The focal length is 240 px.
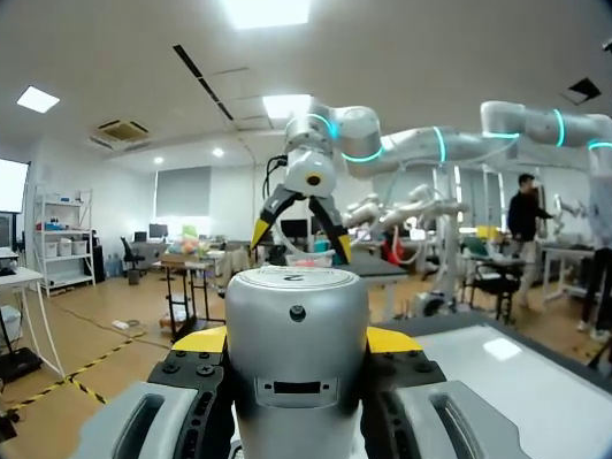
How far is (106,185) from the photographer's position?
11.837ft

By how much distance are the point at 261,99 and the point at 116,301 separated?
10.998ft

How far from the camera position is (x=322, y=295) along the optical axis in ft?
0.235

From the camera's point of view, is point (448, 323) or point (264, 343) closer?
point (264, 343)

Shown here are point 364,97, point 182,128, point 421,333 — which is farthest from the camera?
point 182,128

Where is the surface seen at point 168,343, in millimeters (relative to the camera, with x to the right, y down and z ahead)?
(-1214, 1022, 1747)

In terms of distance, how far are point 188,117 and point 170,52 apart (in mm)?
1490

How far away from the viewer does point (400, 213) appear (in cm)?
145.2

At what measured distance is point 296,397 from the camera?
67 millimetres

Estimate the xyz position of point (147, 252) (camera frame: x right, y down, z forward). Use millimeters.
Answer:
(-3260, 493, 4264)

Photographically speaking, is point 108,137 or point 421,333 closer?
point 421,333

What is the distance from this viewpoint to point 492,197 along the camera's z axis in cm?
371.2

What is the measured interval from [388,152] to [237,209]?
435.8 centimetres

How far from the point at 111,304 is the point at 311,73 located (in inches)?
148.84

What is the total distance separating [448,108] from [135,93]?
4.051 meters

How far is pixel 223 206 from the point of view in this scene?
460.4cm

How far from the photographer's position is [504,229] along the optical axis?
3.652m

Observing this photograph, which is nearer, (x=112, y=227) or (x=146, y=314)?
(x=146, y=314)

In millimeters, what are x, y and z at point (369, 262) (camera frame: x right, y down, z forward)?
(496, 260, 1840)

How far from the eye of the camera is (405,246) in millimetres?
4033

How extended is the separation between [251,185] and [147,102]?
2.624m

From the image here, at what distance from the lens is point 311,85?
8.086ft

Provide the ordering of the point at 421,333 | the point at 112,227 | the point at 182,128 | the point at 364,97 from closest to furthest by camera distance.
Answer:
the point at 421,333
the point at 364,97
the point at 182,128
the point at 112,227
